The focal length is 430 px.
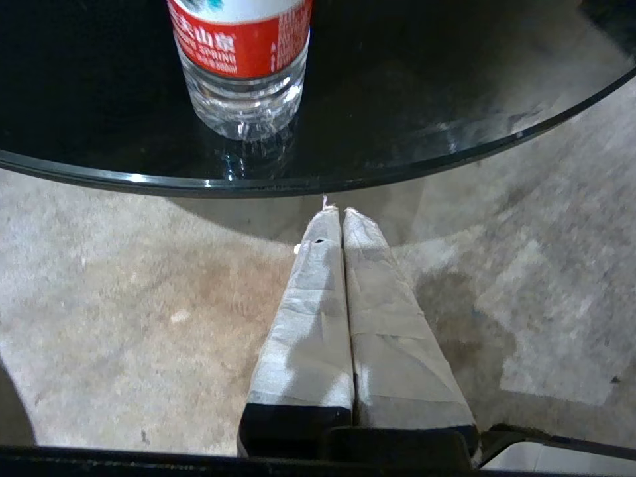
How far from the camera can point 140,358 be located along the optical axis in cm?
61.3

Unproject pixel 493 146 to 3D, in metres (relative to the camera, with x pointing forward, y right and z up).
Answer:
(0.278, 0.110, 0.058)

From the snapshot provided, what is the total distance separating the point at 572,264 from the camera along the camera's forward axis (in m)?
0.748

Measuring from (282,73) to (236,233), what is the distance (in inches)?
19.28

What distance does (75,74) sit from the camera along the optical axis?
26.3 centimetres

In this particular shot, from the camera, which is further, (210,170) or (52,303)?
(52,303)

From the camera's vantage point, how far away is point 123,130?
10.02 inches

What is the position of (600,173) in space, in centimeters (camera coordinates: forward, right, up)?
(81.3, 51.7, 11.9)

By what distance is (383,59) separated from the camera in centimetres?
28.9

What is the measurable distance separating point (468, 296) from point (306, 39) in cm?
58.4

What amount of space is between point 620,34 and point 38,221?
0.745 meters

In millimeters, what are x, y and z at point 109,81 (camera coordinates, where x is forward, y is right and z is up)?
(264, -130, 98)

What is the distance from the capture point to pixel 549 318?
28.11 inches

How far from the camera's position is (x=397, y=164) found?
26.5cm

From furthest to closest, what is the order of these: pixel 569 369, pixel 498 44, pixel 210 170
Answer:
pixel 569 369 > pixel 498 44 > pixel 210 170

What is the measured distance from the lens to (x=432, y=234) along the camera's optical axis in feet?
2.397

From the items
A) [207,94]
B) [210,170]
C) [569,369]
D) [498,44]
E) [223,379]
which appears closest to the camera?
[207,94]

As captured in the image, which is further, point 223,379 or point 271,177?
point 223,379

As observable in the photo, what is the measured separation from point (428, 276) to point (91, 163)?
568 millimetres

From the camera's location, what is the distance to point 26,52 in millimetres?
264

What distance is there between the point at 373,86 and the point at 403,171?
0.062 m

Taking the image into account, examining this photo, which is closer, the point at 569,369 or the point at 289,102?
the point at 289,102

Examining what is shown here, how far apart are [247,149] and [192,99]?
43mm
